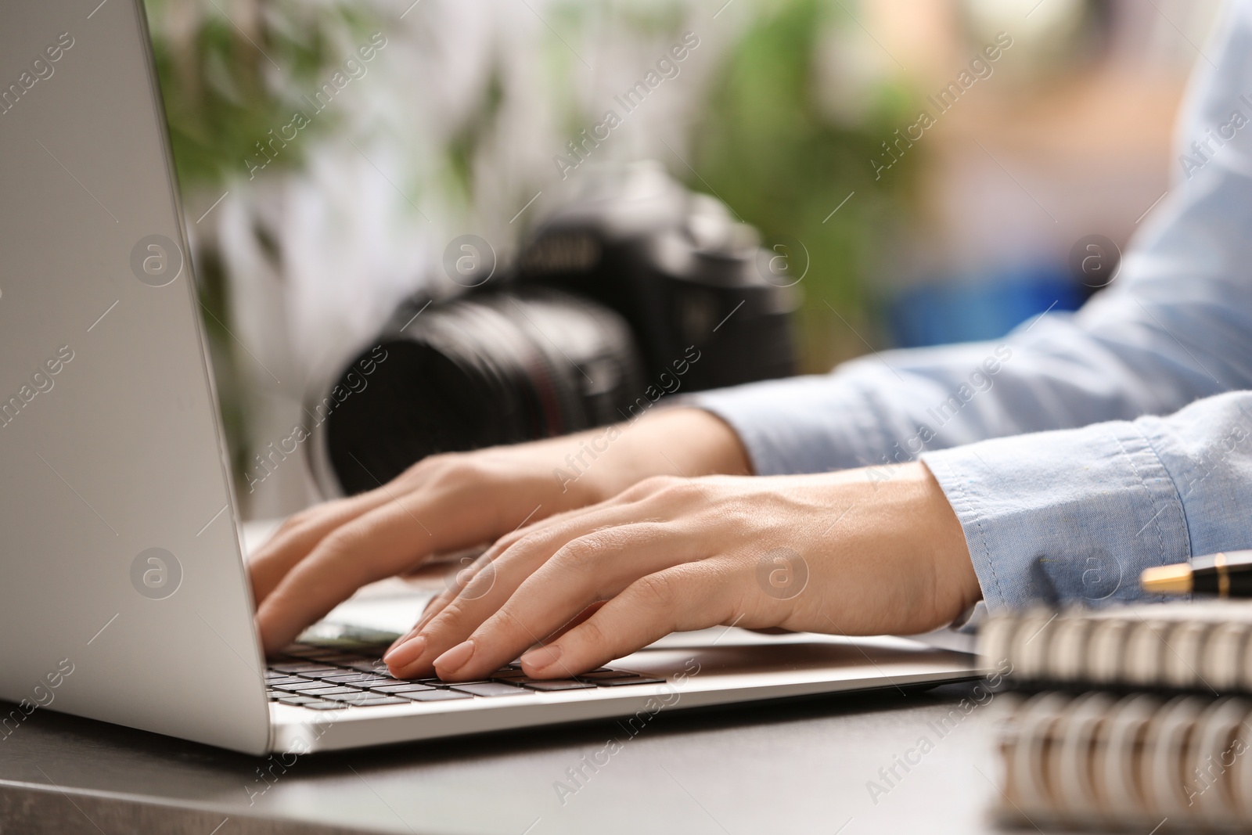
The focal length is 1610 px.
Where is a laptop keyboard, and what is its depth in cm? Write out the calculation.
Pixel: (379, 685)
Opposite edges: (266, 678), (660, 682)
Size in the image = √((660 − 266)² + (682 − 678)²) = 394 px
Real size ≈ 9.9 cm
Depth = focal length × real size / size in the image = 1610 × 9.9 / 394 = 40.5 cm
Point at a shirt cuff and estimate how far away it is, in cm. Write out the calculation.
Pixel: (1064, 515)
Opposite edges: (951, 505), (1185, 522)
Size in the image = √((1185 − 951)² + (522 − 505)²) = 235 px
Real size ≈ 6.1 cm
Depth = focal length × real size / size in the image = 1610 × 6.1 / 235 = 41.8 cm
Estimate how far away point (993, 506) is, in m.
0.42
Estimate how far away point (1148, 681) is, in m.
0.30
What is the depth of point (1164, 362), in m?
0.61
